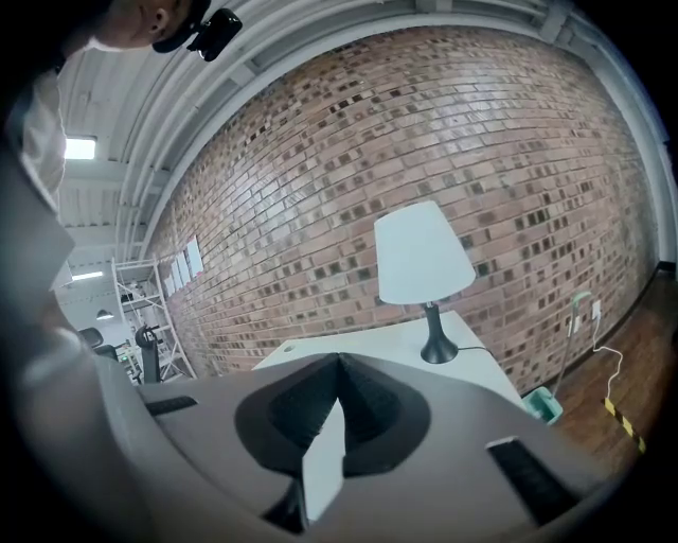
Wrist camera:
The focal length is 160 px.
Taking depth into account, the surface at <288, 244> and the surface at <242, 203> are 39.9 cm apart.
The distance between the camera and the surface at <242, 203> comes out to 76.4 cm.
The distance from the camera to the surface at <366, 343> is 52.3 cm.
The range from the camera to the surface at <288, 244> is 70.5 cm.
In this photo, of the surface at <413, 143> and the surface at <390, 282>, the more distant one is the surface at <413, 143>.
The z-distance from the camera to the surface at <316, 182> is 62.4 cm.
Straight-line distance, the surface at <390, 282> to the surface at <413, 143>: 57.2 cm.
